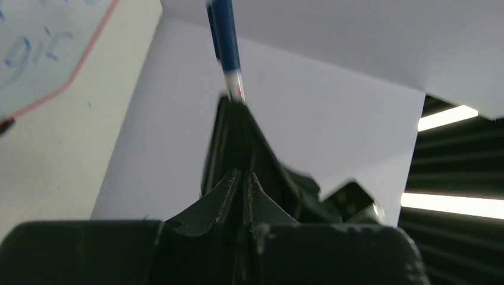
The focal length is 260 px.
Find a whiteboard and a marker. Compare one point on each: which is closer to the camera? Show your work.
Whiteboard: at (49, 28), depth ≈ 25.7 cm
Marker: at (224, 57), depth ≈ 14.5 cm
Compare the depths: 14.5 < 25.7
Closer to the camera: marker
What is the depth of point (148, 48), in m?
0.807
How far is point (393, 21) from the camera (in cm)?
63.1
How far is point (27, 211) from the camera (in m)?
0.440
